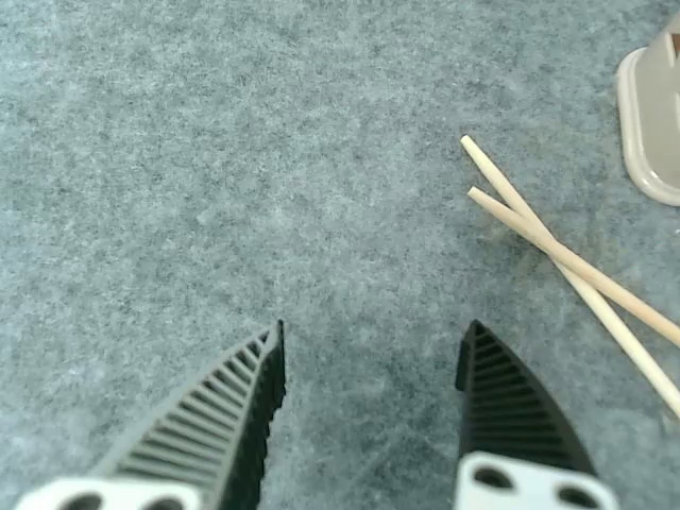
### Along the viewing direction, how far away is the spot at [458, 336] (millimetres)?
153 mm.

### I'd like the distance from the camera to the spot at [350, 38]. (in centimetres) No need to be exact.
18 cm.

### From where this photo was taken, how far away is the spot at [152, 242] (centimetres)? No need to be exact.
16 cm.

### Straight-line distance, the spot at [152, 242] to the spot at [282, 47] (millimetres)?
84 mm.

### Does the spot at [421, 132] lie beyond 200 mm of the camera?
No.

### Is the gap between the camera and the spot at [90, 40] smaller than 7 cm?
No.

